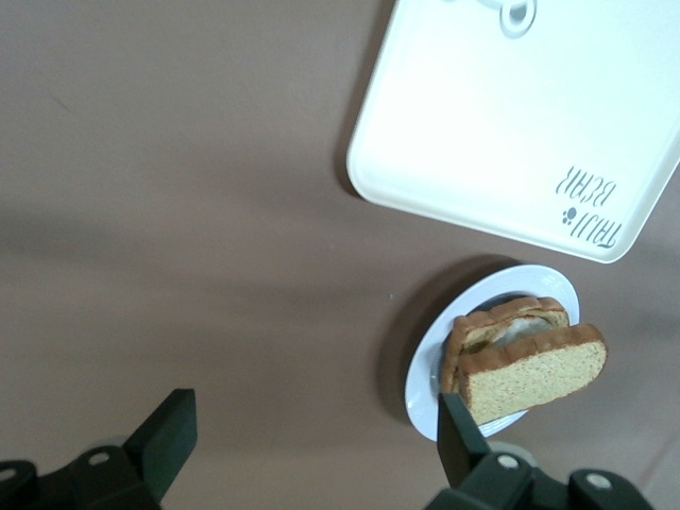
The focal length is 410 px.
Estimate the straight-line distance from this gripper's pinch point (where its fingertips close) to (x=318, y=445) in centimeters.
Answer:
29.0

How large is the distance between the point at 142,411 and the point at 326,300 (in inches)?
6.89

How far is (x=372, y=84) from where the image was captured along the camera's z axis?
29.8cm

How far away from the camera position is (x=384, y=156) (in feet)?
1.061

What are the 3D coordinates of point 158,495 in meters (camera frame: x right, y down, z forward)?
(-0.058, 0.074, 0.128)

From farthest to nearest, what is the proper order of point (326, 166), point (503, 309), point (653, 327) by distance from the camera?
point (653, 327) → point (503, 309) → point (326, 166)

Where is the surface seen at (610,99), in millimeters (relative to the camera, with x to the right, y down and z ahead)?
(254, -153, 389)

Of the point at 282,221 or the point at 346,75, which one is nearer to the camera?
the point at 346,75

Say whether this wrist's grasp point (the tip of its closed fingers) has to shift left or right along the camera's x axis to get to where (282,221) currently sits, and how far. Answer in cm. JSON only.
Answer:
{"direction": "left", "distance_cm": 3.7}

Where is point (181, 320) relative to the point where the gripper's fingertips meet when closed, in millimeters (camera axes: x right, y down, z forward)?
(-114, -16, 152)

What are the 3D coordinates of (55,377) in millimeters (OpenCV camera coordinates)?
(-209, 86, 296)

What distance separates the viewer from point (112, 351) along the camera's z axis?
30.4 cm

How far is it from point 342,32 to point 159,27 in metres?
0.116

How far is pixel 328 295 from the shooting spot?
1.176 feet

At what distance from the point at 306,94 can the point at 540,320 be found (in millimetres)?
301

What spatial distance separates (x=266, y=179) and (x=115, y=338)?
0.162m

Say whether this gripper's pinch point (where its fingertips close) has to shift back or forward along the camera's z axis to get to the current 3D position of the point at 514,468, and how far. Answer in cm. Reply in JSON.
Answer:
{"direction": "back", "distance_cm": 6.3}

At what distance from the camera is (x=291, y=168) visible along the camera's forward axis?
30.4cm

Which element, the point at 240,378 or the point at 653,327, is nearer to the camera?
the point at 240,378

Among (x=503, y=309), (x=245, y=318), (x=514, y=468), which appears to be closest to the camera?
(x=514, y=468)

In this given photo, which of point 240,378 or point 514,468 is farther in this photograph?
point 240,378

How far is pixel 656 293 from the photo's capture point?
556mm

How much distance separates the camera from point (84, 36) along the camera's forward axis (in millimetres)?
230

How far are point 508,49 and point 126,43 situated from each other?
0.911 ft

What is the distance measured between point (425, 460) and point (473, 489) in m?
0.460

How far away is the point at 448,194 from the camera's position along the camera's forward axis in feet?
1.186

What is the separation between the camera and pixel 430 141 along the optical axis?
33.4 centimetres
